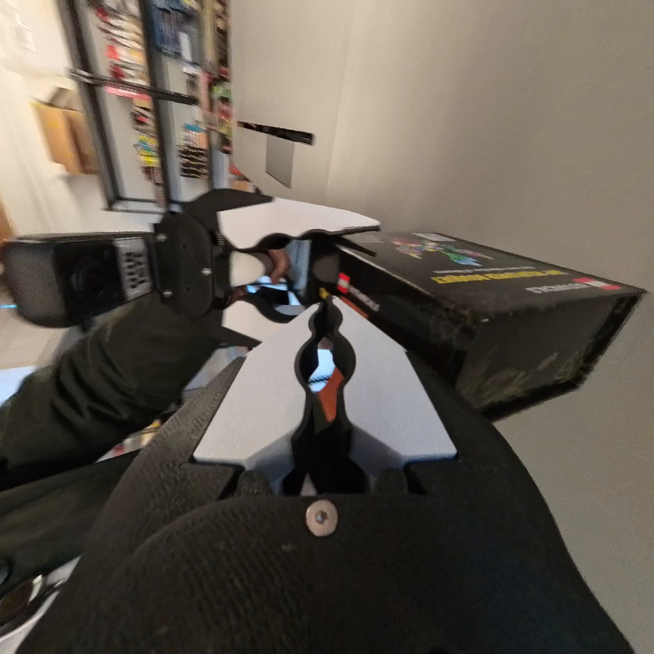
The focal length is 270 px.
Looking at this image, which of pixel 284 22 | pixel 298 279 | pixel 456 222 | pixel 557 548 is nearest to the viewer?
pixel 557 548

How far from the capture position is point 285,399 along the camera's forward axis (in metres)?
0.08

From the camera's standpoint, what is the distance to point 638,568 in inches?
5.40

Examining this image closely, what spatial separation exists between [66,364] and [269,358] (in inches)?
13.40

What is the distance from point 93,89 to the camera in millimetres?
3028

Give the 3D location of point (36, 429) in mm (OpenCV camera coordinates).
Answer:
(-302, 107, 286)

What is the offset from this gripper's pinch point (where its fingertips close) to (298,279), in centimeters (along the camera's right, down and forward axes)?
(-2.4, -2.9, 9.0)

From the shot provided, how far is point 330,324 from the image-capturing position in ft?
0.41

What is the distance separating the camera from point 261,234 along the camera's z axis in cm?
17.2

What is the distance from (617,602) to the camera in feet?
0.48

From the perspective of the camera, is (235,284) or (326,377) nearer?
(235,284)

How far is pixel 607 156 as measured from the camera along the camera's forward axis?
0.13 metres

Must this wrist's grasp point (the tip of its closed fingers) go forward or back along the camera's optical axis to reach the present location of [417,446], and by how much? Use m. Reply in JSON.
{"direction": "back", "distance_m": 0.087}

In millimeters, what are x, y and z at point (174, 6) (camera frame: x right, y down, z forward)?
(-1540, -3248, 2779)

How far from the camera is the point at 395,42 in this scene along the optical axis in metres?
0.25

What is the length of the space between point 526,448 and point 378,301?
15.3 cm

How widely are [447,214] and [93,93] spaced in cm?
461.7

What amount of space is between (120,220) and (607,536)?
4.96 metres

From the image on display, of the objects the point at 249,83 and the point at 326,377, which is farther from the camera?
the point at 249,83

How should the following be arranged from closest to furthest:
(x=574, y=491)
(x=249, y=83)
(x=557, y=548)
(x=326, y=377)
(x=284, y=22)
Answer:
(x=557, y=548)
(x=574, y=491)
(x=326, y=377)
(x=284, y=22)
(x=249, y=83)

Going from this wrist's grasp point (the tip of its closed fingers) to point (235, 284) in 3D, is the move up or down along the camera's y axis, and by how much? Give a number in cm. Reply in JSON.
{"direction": "up", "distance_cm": 1.9}

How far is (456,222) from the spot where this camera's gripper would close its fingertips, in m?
0.13

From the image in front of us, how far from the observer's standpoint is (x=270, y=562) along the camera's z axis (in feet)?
0.15

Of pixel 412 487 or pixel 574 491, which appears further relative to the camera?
pixel 574 491

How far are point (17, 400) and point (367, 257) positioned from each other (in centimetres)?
40.6

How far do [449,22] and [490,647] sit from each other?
0.32m

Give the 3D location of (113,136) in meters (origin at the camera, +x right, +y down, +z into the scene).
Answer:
(-2.562, -2.292, 3.295)
